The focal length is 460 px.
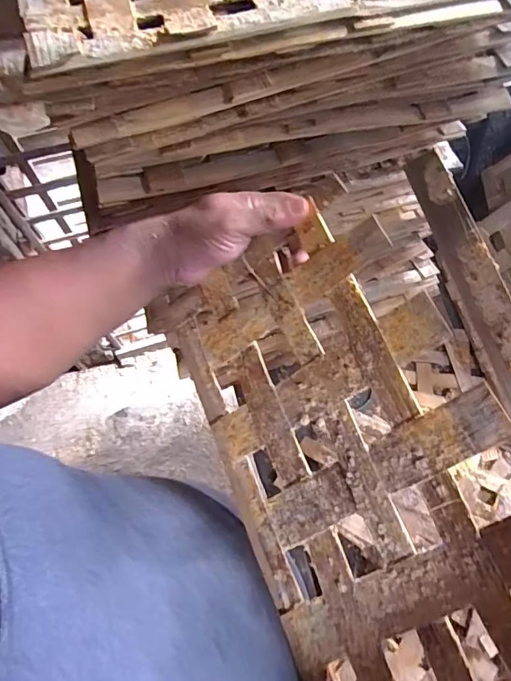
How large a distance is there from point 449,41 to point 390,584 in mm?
483

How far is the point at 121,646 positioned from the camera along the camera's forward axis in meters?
0.246

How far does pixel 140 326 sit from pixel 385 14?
146.5cm

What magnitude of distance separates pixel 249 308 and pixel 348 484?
171mm

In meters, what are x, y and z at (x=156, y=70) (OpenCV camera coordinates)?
(-0.077, -0.222, 0.385)

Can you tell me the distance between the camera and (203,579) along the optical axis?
1.064 feet

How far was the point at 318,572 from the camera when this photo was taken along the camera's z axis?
369 millimetres

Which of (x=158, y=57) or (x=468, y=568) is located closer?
(x=468, y=568)

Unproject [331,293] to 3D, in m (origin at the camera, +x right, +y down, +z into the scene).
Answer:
(0.065, -0.040, 0.373)

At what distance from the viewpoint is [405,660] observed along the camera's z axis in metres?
0.325

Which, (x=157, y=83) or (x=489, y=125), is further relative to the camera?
(x=489, y=125)

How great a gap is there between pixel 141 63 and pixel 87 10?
8.0 centimetres

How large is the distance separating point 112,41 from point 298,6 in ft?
0.503

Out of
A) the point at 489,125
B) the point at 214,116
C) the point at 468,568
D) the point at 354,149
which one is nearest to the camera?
the point at 468,568

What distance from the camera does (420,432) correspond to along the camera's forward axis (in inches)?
12.91

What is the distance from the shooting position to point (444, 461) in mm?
318

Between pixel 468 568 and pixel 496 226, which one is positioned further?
pixel 496 226

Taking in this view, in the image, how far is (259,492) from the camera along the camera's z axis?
0.404m

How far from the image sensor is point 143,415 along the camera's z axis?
1646 mm

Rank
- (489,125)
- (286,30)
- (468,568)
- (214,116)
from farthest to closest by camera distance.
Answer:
(489,125) → (214,116) → (286,30) → (468,568)

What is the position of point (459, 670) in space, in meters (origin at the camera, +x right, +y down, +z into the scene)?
(0.138, 0.219, 0.304)

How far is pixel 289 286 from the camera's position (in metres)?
0.396

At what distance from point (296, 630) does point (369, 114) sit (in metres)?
0.482
